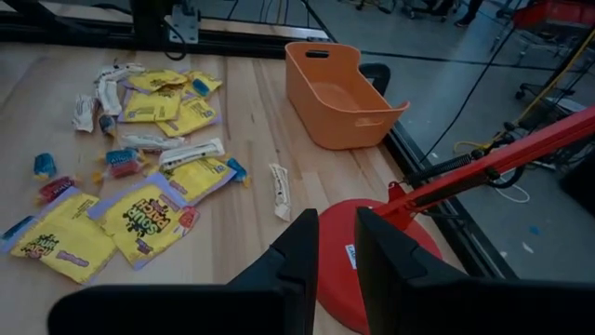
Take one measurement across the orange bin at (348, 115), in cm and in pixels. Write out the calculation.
True size ≈ 21.9 cm
Edges: (287, 45), (379, 141)
Size in the image = sqrt((379 - 287)^2 + (141 - 45)^2) = 133 px
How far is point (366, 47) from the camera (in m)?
3.110
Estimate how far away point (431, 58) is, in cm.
323.5
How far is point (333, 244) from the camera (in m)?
0.302
